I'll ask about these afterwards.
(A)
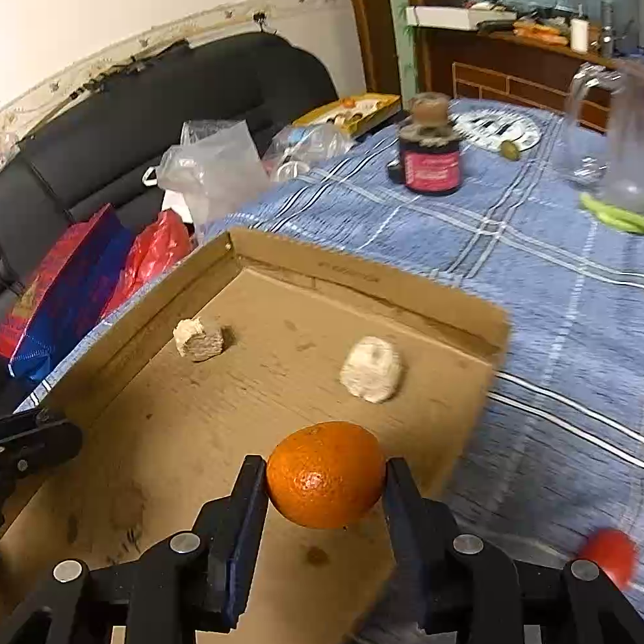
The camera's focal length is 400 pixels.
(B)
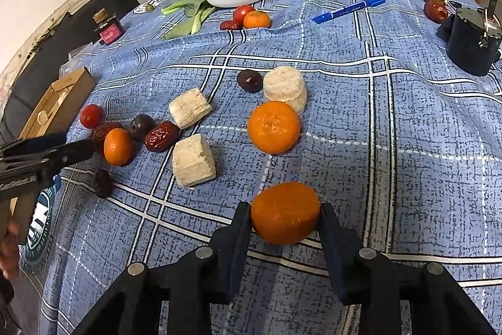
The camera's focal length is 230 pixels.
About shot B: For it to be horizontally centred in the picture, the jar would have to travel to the right.
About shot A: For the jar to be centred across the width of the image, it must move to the left.
